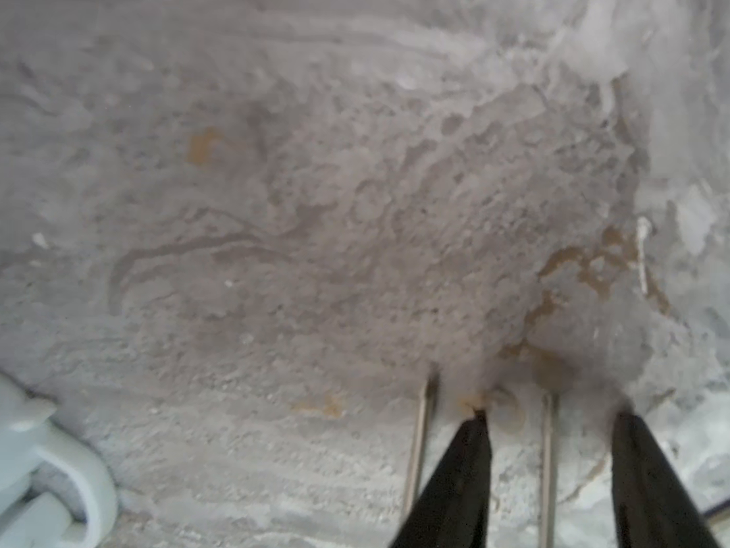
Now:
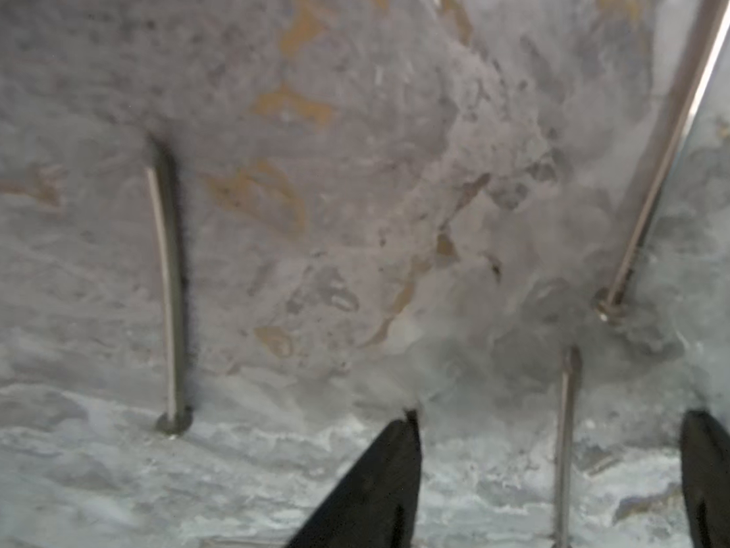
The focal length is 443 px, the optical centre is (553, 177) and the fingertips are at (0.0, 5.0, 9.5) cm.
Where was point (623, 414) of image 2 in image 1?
out of view
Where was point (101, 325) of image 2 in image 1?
[348, 491]
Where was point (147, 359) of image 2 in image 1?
[378, 515]
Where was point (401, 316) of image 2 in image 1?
[591, 483]
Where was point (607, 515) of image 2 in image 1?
out of view
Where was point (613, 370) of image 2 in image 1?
out of view
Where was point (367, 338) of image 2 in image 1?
[562, 498]
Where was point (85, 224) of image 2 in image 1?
[355, 427]
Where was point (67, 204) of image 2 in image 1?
[345, 415]
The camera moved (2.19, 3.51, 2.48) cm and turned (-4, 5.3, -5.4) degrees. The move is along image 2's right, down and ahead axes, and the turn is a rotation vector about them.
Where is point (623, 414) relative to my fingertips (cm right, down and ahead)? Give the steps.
Match in image 1: out of view, so can't triangulate
Estimated depth ≈ 9.1 cm
Right of the camera ≈ 1.4 cm
Down from the camera ≈ 4.6 cm
From the fingertips = (right, down, depth) - fingertips = (1.4, 4.6, 9.1) - (0.0, 5.0, 9.5) = (1.4, -0.4, -0.4) cm
Would the fingertips close on that exact spot? yes
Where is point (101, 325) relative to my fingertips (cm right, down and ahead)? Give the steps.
Match in image 1: (348, 491)
Lens distortion: small
Corrected for the turn = (348, 491) rotated by (4, -5.3, 5.4) degrees = (279, 439)
Shift in x = 279 - 101 = 178 px
Pixels from centre = 279 - 553 = -274 px
Depth = (focal length * move right - pixels from centre * move ahead) / shift = (443 * 2.19 - (-274) * 2.48) / 178 = (970.17 - (-679.52)) / 178 = 1649.69 / 178 = 9.3 cm
Right of the camera ≈ -9.5 cm
Down from the camera ≈ 2.9 cm
From the fingertips = (right, down, depth) - fingertips = (-9.5, 2.9, 9.3) - (0.0, 5.0, 9.5) = (-9.5, -2.1, -0.2) cm
Would the fingertips close on that exact spot? no
